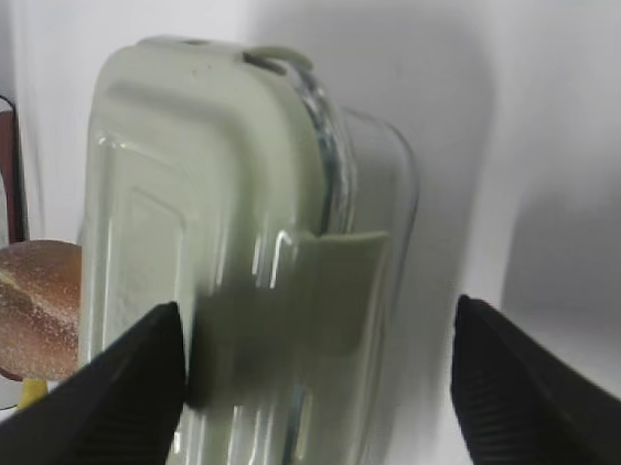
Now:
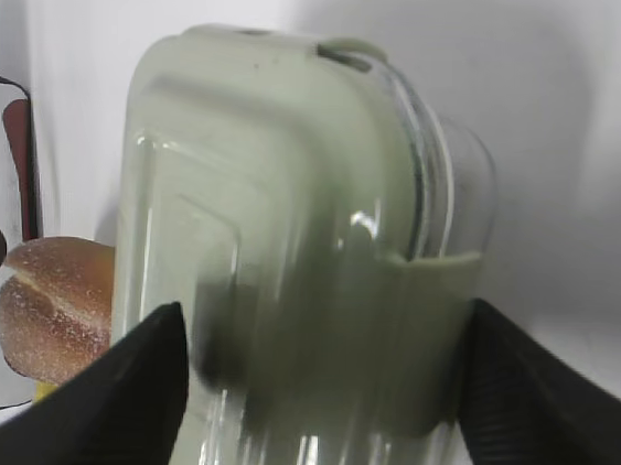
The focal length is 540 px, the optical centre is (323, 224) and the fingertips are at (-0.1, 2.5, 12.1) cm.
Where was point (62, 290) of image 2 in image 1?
[40, 288]
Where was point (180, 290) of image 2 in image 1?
[137, 277]
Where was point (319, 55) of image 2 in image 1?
[245, 61]
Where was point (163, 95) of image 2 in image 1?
[121, 100]
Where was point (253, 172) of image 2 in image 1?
[191, 166]
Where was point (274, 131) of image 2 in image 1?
[207, 129]
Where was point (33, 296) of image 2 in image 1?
[14, 295]
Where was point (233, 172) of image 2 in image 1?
[176, 166]
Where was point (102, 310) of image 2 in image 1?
[78, 306]
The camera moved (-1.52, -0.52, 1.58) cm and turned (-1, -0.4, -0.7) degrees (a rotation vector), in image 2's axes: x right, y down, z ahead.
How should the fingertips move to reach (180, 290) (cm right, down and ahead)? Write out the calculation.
In image 1: (137, 277)
Lens distortion: small
Corrected for the turn = (137, 277) rotated by (1, 0.4, 0.7) degrees = (141, 265)
Disparity in x = 141 - 180 = -39 px
Pixels from centre = 141 - 323 = -182 px
Depth = (focal length * move right - pixels from centre * move ahead) / disparity = (540 * (-1.52) - (-182) * 1.58) / (-39) = (-820.8 - (-287.56)) / (-39) = -533.24 / (-39) = 13.7 cm
Right of the camera = (x - centre x) * depth / focal length = (180 - 323) * 13.7 / 540 = -3.6 cm
Down from the camera = (y - centre y) * depth / focal length = (290 - 224) * 13.7 / 540 = 1.7 cm
Offset = (right, down, depth) - fingertips = (-3.6, 1.7, 13.7) - (-0.1, 2.5, 12.1) = (-3.5, -0.8, 1.6) cm
Between the fingers? no
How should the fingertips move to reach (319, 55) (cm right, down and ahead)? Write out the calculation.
In image 1: (245, 61)
Lens distortion: small
Corrected for the turn = (245, 61) rotated by (1, 0.4, 0.7) degrees = (250, 50)
Disparity in x = 250 - 319 = -69 px
Pixels from centre = 250 - 323 = -73 px
Depth = (focal length * move right - pixels from centre * move ahead) / disparity = (540 * (-1.52) - (-73) * 1.58) / (-69) = (-820.8 - (-115.34)) / (-69) = -705.46 / (-69) = 10.2 cm
Right of the camera = (x - centre x) * depth / focal length = (319 - 323) * 10.2 / 540 = -0.1 cm
Down from the camera = (y - centre y) * depth / focal length = (55 - 224) * 10.2 / 540 = -3.2 cm
Offset = (right, down, depth) - fingertips = (-0.1, -3.2, 10.2) - (-0.1, 2.5, 12.1) = (0.0, -5.7, -1.9) cm
Between the fingers? no
